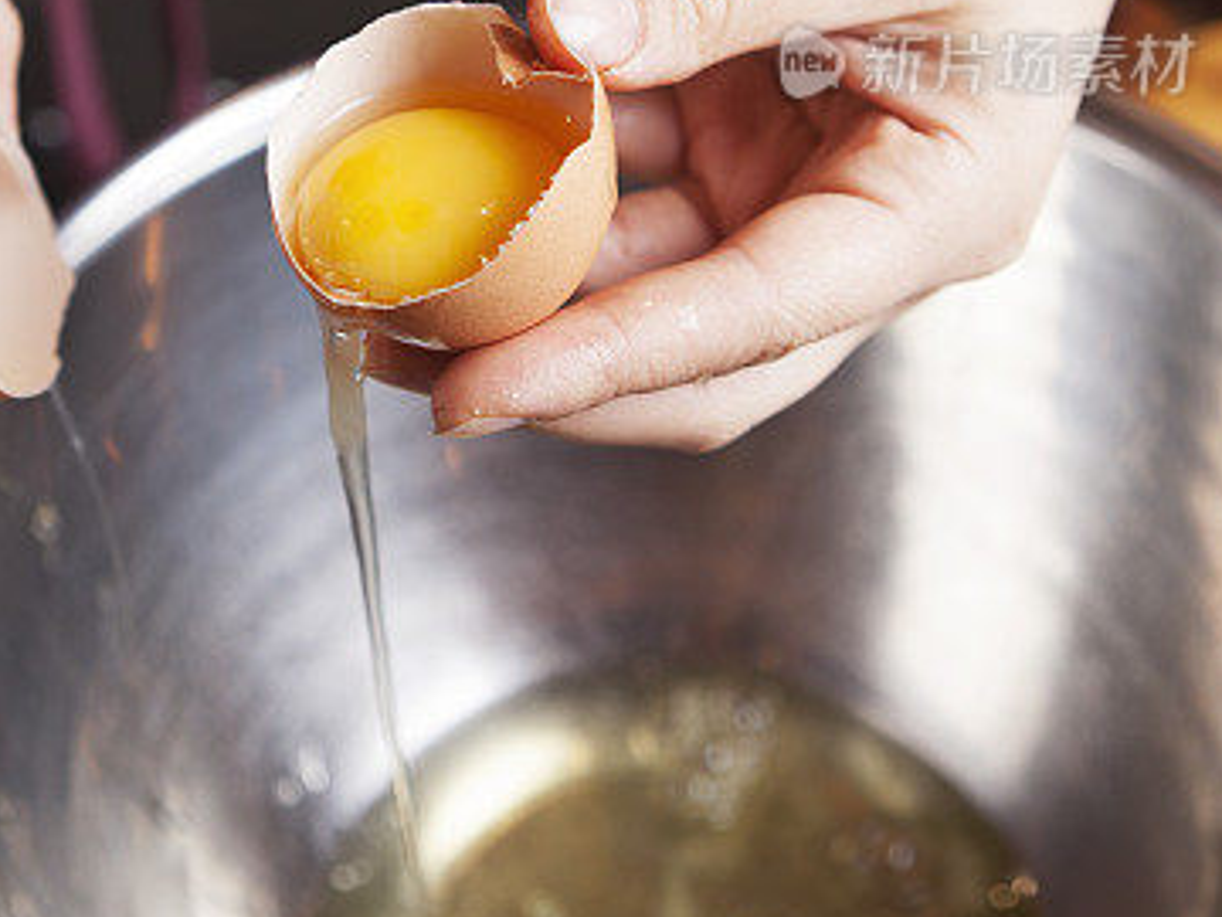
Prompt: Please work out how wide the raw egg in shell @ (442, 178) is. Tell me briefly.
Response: Probably around 1.7 in.

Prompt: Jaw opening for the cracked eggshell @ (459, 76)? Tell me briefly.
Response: Probably around 1.7 in.

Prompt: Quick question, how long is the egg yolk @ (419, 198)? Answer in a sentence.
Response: It's about 1.4 in long.

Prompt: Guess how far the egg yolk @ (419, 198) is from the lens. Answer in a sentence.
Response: Its depth is about 16.7 in.

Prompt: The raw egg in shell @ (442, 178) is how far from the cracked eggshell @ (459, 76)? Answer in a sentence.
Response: The distance is about 0.8 in.

